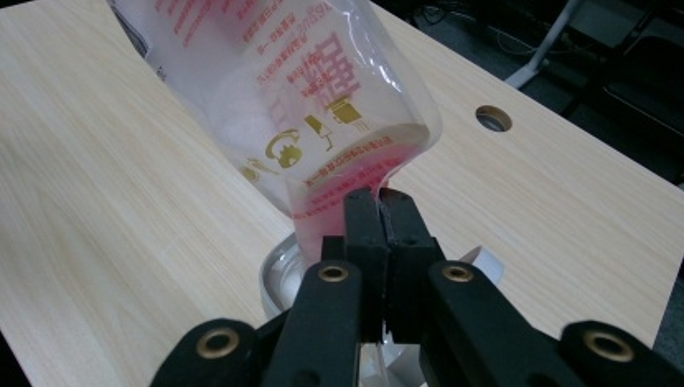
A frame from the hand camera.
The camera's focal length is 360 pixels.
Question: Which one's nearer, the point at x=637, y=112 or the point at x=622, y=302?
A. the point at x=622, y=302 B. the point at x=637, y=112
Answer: A. the point at x=622, y=302

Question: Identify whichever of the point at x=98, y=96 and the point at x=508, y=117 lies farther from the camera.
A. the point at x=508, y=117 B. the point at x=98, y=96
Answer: A. the point at x=508, y=117

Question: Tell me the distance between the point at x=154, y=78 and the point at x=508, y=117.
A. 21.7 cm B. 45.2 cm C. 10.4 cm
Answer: B. 45.2 cm

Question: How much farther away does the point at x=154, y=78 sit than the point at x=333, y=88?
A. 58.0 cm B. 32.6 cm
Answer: B. 32.6 cm

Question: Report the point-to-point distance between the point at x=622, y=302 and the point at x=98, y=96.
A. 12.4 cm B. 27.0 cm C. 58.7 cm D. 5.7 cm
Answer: C. 58.7 cm

